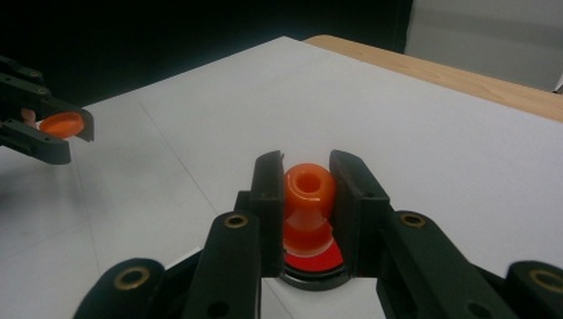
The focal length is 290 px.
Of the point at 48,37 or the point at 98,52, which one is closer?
the point at 48,37

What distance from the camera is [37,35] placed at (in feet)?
1.391

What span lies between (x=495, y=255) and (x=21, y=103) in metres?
0.356

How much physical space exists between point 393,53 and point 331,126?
0.844ft

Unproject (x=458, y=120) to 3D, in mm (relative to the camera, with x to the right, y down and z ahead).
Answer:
(179, -39, 289)

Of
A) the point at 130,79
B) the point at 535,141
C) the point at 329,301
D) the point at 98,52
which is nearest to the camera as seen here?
the point at 329,301

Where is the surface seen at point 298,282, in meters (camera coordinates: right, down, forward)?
(0.010, 0.074, 0.173)

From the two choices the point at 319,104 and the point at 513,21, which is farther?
the point at 513,21

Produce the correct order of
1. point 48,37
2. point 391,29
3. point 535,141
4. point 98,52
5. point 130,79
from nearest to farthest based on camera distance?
point 535,141 → point 48,37 → point 98,52 → point 130,79 → point 391,29

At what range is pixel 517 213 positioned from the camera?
20.0 cm

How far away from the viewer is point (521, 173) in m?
0.227

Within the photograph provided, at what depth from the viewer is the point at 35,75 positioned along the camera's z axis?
23.1 cm

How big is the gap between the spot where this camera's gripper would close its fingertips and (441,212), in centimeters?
14.8

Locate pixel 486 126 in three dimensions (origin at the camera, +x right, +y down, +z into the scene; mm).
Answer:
(199, -31, 277)

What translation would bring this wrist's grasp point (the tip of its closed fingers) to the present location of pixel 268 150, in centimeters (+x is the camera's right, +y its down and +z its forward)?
(-2.1, -1.5, 17.9)

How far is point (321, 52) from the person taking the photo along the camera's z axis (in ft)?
1.540

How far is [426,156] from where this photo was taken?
0.838 ft

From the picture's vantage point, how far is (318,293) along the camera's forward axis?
17.6cm

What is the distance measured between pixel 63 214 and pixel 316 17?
0.803m

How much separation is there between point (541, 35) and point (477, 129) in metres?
1.321

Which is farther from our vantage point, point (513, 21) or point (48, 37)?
point (513, 21)

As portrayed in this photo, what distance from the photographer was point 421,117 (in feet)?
0.989

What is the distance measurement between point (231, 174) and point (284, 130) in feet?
0.263

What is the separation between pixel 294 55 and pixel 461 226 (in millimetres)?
366

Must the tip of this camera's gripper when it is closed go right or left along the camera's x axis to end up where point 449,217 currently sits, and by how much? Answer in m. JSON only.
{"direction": "right", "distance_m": 0.111}

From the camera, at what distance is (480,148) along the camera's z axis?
25.4 cm

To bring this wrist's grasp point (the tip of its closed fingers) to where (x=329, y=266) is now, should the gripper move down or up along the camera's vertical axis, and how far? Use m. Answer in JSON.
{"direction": "down", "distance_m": 0.059}
